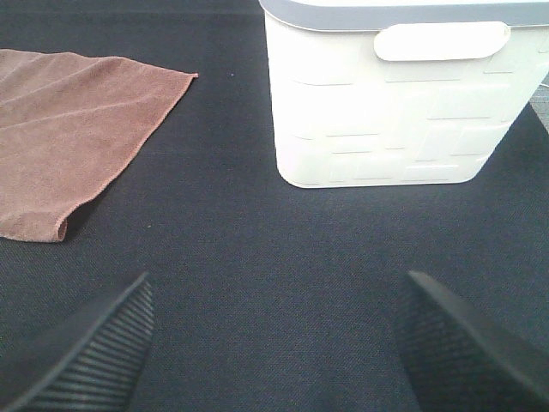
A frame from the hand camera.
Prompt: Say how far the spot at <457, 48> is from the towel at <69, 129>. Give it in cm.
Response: 37.9cm

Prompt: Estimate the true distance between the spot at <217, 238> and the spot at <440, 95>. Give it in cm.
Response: 21.4cm

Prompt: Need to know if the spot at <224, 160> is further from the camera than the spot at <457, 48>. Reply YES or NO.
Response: YES

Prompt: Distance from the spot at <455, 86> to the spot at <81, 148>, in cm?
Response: 35.1cm

